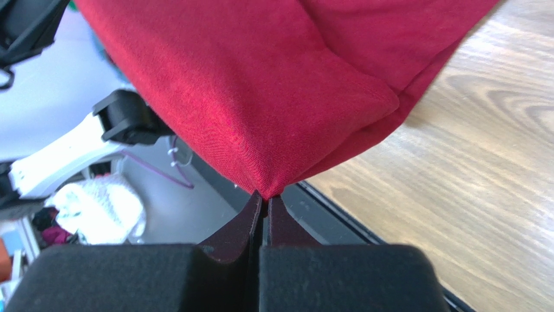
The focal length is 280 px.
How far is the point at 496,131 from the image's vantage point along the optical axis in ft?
0.797

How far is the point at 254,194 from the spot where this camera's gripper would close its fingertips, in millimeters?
19

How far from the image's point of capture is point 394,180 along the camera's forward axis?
310mm

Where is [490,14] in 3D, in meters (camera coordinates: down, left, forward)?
(-0.118, -0.176, 0.232)

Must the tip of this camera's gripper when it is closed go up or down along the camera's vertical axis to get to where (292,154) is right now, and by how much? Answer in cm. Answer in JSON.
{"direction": "up", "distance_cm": 2.2}

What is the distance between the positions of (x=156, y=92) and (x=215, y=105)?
0.042m

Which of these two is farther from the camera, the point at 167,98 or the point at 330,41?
the point at 330,41

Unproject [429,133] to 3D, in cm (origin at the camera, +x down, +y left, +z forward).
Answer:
(-2.4, -15.1, 27.9)

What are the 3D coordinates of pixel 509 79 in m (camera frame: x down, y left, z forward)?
(-0.064, -0.192, 0.231)

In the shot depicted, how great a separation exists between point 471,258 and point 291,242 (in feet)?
0.917

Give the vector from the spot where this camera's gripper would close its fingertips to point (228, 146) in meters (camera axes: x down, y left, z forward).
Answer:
(-0.026, 0.020, -0.002)

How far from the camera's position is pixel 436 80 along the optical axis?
26.6 cm

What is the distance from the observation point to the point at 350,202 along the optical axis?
13.89 inches

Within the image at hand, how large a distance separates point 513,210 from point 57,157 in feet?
2.027

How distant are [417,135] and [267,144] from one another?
0.204 m

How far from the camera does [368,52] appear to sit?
0.293 metres

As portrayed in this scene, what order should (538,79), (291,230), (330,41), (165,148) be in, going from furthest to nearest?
(165,148)
(330,41)
(538,79)
(291,230)

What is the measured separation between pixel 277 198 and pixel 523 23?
0.812 feet

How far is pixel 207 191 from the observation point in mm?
554

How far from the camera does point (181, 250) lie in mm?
34

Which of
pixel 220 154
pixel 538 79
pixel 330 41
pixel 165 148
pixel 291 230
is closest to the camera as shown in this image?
pixel 291 230

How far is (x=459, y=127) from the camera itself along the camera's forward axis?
0.261m

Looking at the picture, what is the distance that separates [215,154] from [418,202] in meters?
0.238

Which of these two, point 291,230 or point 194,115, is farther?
point 194,115

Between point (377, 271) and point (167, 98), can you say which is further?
point (167, 98)

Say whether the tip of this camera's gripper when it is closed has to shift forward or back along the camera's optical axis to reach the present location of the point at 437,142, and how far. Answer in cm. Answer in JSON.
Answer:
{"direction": "forward", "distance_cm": 12.6}

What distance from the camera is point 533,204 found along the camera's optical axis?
235 millimetres
